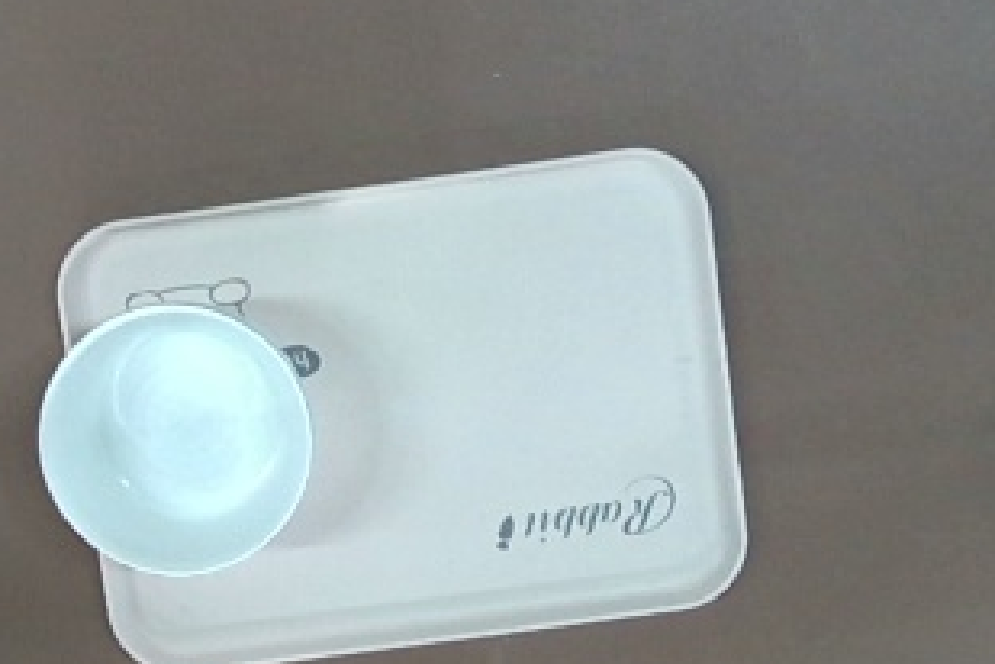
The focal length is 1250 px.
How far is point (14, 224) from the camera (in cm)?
58.9
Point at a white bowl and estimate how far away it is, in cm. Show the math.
Location: (172, 410)
Opposite edges: (40, 441), (310, 441)
Apparent size = 310 − 40 = 270 px
True size ≈ 11.7 cm
Depth = focal length × true size ÷ apparent size = 1250 × 11.7 ÷ 270 = 54.2 cm
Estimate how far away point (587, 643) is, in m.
0.597
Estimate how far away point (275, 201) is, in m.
0.584
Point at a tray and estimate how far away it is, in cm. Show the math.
Location: (503, 340)
Opposite edges: (374, 188), (437, 638)
Apparent size = √((437 − 374)² + (638 − 188)²) = 454 px
True size ≈ 21.6 cm
Depth = focal length × true size ÷ apparent size = 1250 × 21.6 ÷ 454 = 59.5 cm
